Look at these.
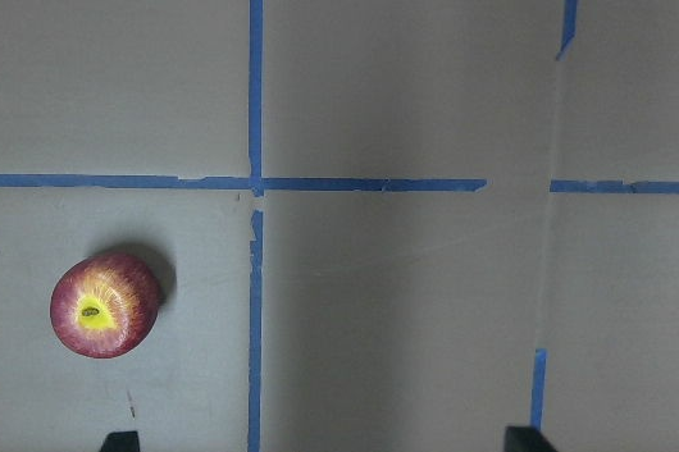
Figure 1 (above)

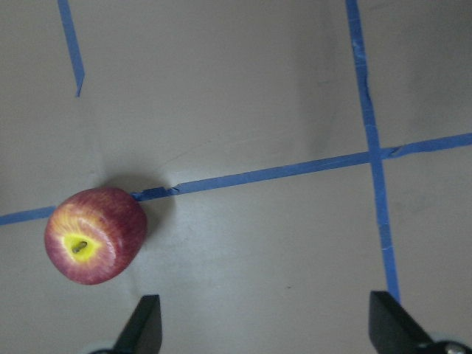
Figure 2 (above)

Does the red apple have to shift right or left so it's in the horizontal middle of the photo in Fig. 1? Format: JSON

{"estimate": "right"}

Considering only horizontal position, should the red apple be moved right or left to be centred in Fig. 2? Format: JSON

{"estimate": "right"}

